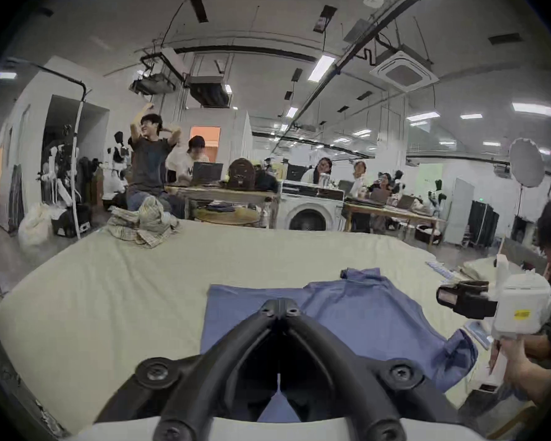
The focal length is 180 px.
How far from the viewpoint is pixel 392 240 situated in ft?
3.689

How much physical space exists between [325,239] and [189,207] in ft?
4.540

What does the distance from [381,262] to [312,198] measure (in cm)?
85.8

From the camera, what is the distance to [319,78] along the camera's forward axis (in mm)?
3256

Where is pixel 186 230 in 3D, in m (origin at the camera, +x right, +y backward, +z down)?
(-0.464, -0.848, 0.052)

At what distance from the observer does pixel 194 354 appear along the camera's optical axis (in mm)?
251

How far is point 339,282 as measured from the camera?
0.538m

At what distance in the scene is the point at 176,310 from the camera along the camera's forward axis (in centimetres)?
34.9

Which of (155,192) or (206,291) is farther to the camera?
(155,192)

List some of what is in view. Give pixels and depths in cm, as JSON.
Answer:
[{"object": "blue cloth", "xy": [349, 308], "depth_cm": 43.7}]

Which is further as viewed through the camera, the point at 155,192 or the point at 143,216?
the point at 155,192

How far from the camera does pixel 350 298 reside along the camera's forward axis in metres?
0.477

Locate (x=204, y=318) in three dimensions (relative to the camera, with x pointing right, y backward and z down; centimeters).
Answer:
(-16.6, -34.8, 22.6)

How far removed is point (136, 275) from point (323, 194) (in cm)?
143.7

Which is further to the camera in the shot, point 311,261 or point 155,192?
point 155,192

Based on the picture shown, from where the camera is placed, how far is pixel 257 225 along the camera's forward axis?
174.1cm

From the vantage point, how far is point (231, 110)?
17.716ft

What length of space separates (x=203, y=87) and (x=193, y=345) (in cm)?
582.9
